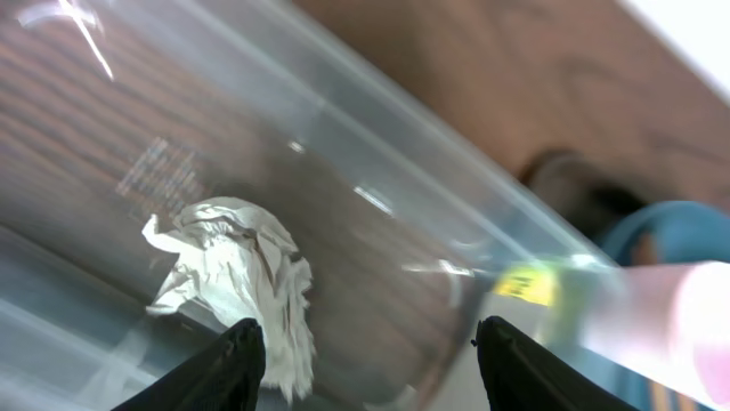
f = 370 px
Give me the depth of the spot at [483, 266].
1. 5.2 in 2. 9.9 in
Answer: 2
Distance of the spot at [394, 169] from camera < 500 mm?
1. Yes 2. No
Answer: 1
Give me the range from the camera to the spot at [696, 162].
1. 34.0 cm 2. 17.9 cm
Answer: 1
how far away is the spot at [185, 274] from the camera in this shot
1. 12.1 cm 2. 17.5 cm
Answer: 2
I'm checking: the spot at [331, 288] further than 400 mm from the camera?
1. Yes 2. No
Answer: 2
